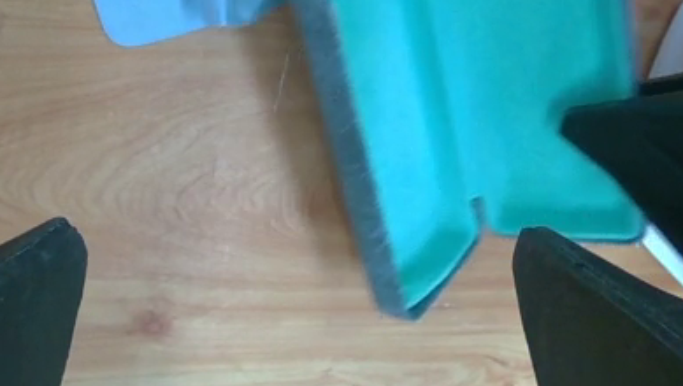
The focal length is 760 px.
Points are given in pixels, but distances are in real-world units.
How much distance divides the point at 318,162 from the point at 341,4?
2.91 inches

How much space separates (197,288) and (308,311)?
0.05 meters

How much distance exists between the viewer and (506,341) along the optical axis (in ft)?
1.24

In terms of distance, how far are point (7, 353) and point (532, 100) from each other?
231mm

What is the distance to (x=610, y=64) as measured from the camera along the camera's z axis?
27.4 centimetres

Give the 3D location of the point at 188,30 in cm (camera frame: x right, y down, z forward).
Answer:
(-5.5, -5.9, 26.8)

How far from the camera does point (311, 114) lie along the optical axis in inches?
11.76

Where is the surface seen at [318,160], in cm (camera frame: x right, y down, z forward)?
(-1.0, -1.3, 30.6)

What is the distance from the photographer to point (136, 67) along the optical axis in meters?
0.26

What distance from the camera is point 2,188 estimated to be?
0.25 metres

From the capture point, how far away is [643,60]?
1.224 ft

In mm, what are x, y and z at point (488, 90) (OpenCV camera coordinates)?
(58, -41, 304)

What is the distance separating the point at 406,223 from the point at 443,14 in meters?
0.08

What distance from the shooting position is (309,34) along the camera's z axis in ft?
0.83

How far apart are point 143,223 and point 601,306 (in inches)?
7.96

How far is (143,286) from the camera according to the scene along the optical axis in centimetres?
28.5

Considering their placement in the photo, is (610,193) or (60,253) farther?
(610,193)

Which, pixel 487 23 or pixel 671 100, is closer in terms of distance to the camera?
pixel 671 100

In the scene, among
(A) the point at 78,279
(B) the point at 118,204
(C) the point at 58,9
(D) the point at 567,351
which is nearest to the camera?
(D) the point at 567,351

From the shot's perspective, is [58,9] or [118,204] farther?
[118,204]

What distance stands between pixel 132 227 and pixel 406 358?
143mm

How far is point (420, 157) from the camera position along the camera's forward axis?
0.30m

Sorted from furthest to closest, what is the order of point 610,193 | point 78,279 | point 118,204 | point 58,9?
point 610,193, point 118,204, point 58,9, point 78,279
